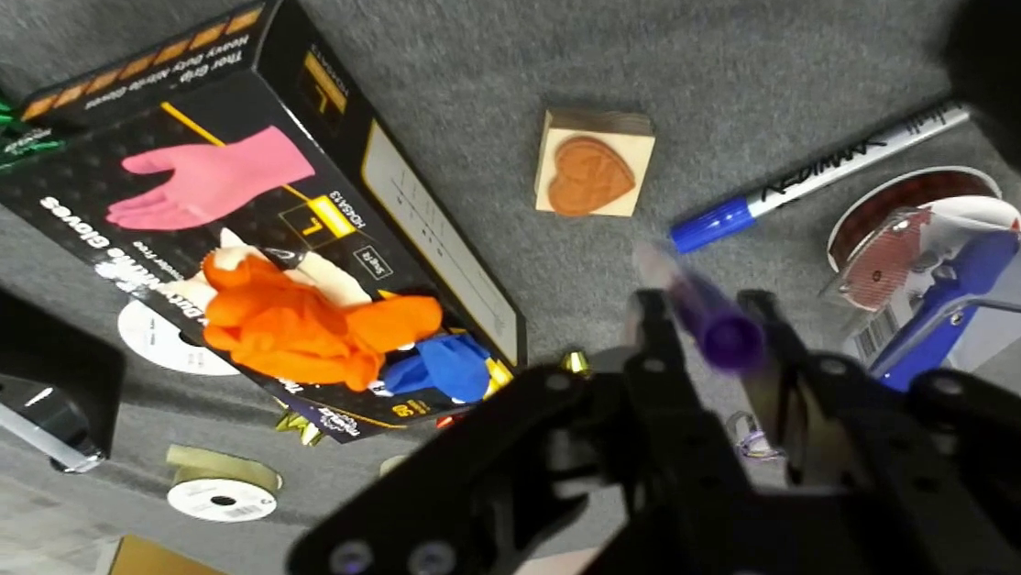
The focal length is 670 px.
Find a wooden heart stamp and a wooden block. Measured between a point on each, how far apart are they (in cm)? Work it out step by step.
Wooden heart stamp: pixel (592, 182), depth ≈ 33.6 cm
Wooden block: pixel (597, 142), depth ≈ 32.3 cm
Gap across the image ≈ 1.7 cm
Depth gap = 33.6 - 32.3 = 1.3 cm
Total distance = √(gap across the image² + depth gap²) = √(1.7² + 1.3²) = 2.1 cm
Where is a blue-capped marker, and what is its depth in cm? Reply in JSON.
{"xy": [727, 218], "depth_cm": 37.4}
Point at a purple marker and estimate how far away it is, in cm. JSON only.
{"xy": [727, 335], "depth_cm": 14.7}
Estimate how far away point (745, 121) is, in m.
0.340
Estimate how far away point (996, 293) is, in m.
0.351
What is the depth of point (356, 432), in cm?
42.7
